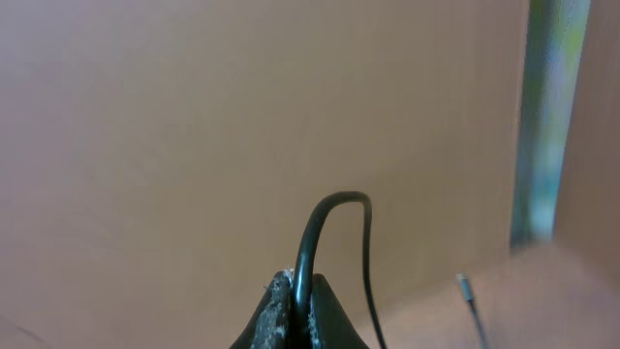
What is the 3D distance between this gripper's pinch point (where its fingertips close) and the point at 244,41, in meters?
0.248

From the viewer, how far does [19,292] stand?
35.2cm

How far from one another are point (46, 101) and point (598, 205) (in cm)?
64.7

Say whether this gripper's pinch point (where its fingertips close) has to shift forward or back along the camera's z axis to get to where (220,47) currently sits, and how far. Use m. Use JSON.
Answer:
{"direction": "forward", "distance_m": 0.184}

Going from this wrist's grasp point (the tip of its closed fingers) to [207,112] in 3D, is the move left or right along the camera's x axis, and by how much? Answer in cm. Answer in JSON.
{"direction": "left", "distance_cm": 9.6}

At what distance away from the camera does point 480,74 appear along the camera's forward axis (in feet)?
1.183

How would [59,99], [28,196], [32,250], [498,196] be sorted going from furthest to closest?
[498,196] → [32,250] → [28,196] → [59,99]

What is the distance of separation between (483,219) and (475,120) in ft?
0.610

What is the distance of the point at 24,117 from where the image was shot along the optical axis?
26.8 cm

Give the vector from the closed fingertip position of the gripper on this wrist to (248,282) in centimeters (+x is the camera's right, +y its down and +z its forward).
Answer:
(-8.1, 11.7, 33.8)

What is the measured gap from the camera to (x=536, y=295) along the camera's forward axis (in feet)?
1.539

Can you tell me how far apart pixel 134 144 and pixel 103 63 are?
77 millimetres

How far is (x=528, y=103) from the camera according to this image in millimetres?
405

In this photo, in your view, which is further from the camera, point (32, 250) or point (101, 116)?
point (32, 250)

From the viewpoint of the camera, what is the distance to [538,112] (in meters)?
0.419

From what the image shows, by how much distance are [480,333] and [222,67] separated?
0.500 metres

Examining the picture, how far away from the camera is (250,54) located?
0.288 meters

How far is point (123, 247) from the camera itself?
0.357 meters

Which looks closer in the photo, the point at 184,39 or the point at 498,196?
the point at 184,39

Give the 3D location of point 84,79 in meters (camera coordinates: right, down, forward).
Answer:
(-0.189, -0.080, 0.264)

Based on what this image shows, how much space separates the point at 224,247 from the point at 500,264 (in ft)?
1.486

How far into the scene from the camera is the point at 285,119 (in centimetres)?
32.8

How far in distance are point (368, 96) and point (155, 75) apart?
0.210 meters

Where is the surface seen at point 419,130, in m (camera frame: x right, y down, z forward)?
(0.136, -0.051, 0.379)

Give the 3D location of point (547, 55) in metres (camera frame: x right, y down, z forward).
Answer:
(0.286, -0.139, 0.370)

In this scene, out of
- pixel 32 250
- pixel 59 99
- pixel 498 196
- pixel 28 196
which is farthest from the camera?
pixel 498 196
